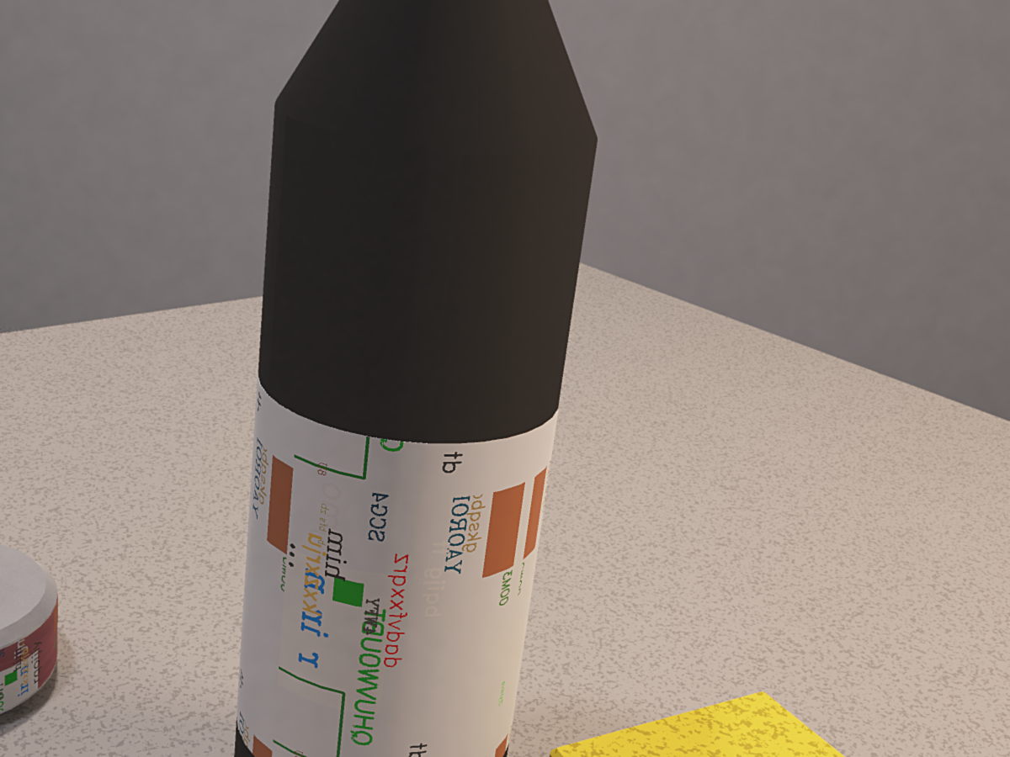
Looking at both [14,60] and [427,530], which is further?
[14,60]

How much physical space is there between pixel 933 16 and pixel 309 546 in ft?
8.96

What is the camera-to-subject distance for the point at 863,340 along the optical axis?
303.9 centimetres

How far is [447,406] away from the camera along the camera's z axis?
13.59 inches

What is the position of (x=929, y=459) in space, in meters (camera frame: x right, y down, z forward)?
(0.260, 0.050, 0.811)

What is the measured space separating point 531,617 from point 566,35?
2354mm

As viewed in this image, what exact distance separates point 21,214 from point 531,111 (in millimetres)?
2764

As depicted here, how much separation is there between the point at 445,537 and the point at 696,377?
563 mm

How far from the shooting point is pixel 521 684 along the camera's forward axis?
20.71 inches

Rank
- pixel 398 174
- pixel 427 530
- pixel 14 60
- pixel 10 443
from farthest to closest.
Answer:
pixel 14 60 > pixel 10 443 > pixel 427 530 > pixel 398 174

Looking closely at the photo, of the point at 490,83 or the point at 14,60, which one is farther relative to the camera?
the point at 14,60

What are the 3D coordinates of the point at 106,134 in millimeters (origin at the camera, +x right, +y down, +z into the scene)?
(-846, -519, 2816)

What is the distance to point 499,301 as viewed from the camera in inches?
13.37

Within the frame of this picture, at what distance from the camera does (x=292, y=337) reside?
0.35 meters

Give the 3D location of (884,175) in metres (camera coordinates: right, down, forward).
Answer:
(0.831, -0.445, 2.905)

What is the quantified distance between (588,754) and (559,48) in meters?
0.23

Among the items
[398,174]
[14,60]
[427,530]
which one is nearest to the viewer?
[398,174]

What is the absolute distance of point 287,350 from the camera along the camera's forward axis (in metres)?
0.35

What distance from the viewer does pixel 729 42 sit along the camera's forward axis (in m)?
2.79

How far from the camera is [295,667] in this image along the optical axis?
378 millimetres

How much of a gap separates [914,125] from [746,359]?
2.12 meters

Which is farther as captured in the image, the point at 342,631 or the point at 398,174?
the point at 342,631

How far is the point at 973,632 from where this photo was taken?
0.61 m
